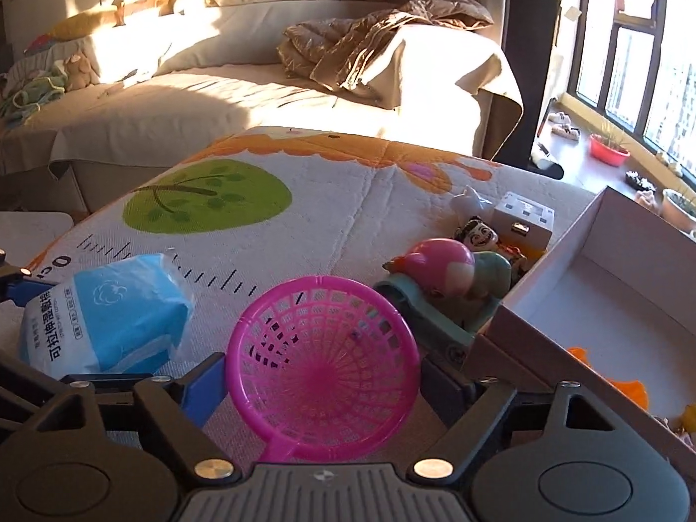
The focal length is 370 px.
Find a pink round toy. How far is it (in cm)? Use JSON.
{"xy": [439, 264], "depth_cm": 19.0}
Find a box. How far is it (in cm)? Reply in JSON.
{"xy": [624, 286], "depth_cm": 22.9}
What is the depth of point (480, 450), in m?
0.061
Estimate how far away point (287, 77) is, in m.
1.037
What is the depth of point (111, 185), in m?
1.098
